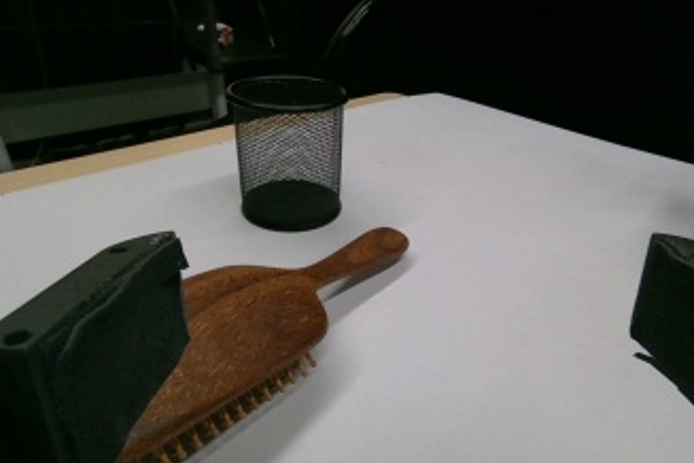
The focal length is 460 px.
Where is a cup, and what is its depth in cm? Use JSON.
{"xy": [296, 190], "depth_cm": 34.7}
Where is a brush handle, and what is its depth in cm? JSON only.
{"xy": [378, 247], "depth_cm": 31.0}
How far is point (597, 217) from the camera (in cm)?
42.2
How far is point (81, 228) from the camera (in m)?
0.342
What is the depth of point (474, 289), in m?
0.316
